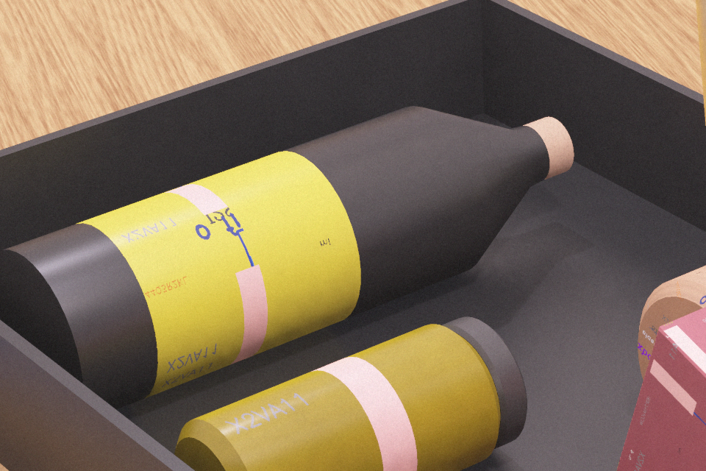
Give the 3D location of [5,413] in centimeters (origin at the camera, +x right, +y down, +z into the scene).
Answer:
(-15.7, 8.0, 129.6)

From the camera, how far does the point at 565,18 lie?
5.692 ft

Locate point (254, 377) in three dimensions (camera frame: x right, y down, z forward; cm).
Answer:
(-4.7, 6.8, 137.2)

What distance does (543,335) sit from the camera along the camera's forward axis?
1395mm

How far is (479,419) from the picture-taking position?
125.7 cm

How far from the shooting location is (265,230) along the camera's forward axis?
134.2cm

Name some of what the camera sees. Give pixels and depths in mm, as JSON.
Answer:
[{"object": "bottle", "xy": [271, 248], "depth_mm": 1341}]

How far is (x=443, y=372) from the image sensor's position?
1.253 m

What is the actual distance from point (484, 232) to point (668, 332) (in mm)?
360

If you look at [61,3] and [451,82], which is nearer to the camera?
[451,82]

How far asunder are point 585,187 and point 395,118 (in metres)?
0.159

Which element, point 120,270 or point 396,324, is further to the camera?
point 396,324

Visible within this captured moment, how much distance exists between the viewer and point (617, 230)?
58.54 inches

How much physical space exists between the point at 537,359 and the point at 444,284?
0.088m

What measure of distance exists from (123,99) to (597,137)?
0.293m

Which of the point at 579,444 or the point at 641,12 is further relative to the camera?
the point at 641,12

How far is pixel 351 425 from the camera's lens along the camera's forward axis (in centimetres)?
122.5

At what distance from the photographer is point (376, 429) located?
122.9cm
